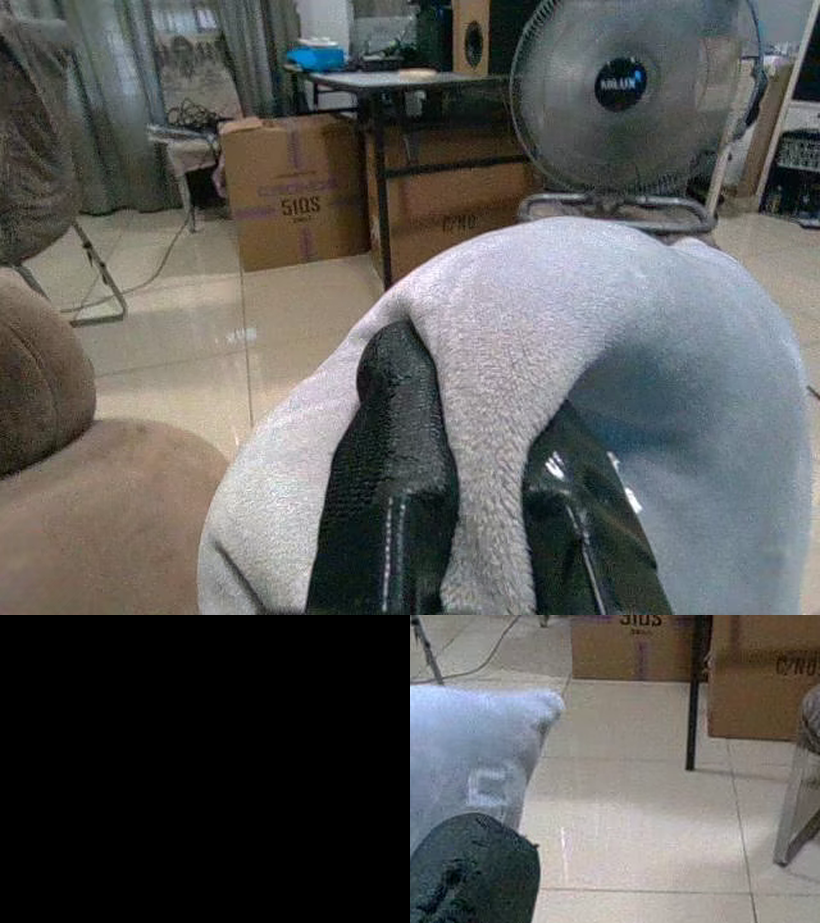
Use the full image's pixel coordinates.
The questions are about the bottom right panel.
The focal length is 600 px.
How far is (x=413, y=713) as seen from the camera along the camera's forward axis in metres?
0.307

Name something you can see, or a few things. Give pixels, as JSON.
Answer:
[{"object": "glossy cream tiled floor", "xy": [663, 832]}]

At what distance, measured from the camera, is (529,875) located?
0.101 metres

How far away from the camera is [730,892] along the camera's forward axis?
3.944ft

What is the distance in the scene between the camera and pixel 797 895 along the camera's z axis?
1.188m

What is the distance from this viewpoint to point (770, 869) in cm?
125.9
